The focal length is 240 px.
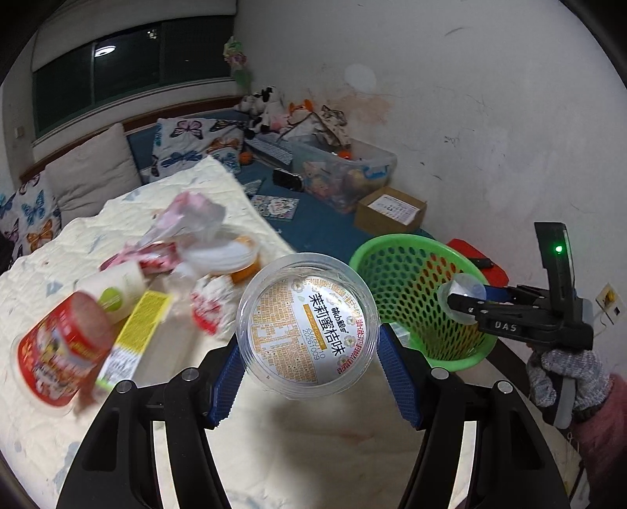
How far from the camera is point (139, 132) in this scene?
1014 mm

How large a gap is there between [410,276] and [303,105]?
1.254 m

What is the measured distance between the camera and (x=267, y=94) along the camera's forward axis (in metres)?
1.236

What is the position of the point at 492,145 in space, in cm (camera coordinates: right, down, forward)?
(63.1, -42.6, 59.2)

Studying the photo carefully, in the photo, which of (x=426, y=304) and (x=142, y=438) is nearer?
(x=142, y=438)

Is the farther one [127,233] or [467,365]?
[127,233]

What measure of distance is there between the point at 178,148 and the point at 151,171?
219 millimetres

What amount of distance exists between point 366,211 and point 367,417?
766mm

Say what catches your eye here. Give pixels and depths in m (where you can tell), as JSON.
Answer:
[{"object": "basket", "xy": [400, 274], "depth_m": 0.472}, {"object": "clear printed-lid cup", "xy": [308, 325]}]

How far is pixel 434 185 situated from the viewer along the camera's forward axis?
0.861 m

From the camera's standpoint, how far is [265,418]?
0.541ft

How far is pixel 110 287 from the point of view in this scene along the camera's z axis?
17.6 cm

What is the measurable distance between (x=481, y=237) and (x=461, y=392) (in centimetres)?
94.8

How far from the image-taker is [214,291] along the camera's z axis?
196 mm

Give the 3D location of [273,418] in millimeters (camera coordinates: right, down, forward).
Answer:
(-32, 123, 166)

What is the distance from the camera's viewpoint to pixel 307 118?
3.692 ft

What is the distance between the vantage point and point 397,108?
0.824 m

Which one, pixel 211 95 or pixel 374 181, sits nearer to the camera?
pixel 374 181
